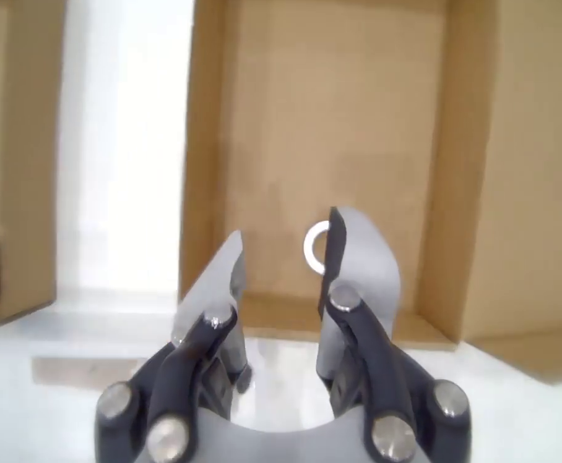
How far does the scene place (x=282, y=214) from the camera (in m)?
0.28

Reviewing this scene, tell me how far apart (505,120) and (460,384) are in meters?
0.25

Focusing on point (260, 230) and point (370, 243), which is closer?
point (370, 243)

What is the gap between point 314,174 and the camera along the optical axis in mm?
274

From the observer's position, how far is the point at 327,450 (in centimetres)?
5.7

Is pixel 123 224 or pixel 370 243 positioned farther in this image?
pixel 123 224

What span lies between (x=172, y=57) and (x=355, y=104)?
0.17m

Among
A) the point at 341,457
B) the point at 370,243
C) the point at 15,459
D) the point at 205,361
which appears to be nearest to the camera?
the point at 341,457

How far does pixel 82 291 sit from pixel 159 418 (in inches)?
11.28

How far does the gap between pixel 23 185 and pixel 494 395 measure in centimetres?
48.0

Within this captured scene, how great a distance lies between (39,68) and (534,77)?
0.40m

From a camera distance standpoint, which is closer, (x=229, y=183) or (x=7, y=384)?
(x=229, y=183)

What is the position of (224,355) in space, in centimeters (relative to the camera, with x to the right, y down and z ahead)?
(-1.6, 3.5, 8.3)

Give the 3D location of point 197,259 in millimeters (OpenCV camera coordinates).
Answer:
(-68, 24, 243)

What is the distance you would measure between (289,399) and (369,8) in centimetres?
37.7

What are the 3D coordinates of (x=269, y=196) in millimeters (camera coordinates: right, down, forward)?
(-11, -31, 277)

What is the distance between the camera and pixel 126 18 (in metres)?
0.27

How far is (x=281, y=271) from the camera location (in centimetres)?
28.1

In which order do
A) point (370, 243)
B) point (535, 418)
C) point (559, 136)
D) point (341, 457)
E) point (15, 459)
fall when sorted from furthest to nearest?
point (15, 459) → point (535, 418) → point (559, 136) → point (370, 243) → point (341, 457)

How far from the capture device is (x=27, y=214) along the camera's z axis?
252 millimetres

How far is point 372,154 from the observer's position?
0.27m

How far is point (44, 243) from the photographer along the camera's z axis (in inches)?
10.70

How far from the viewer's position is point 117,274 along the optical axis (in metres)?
0.29
